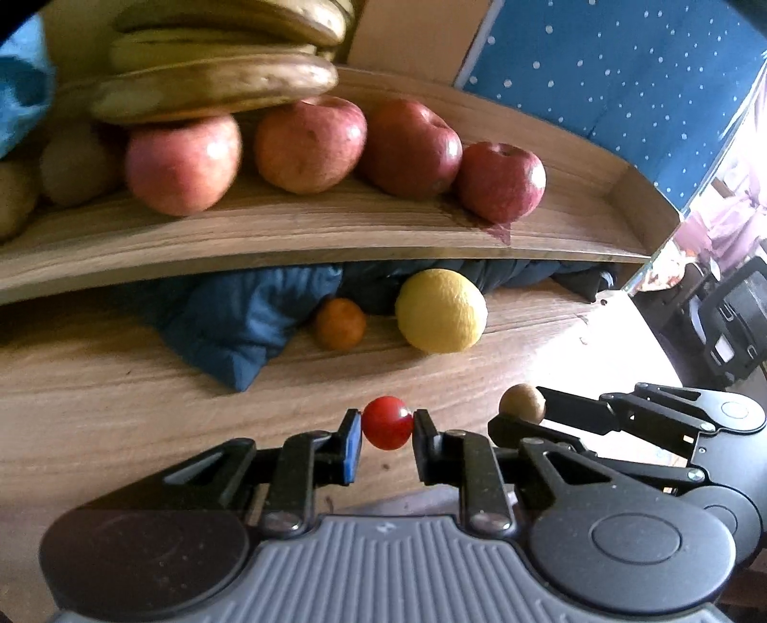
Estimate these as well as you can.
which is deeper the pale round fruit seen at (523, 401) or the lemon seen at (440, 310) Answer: the lemon
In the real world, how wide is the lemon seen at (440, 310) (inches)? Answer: 2.4 inches
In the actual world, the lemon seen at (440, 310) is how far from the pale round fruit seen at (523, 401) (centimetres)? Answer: 7.5 centimetres
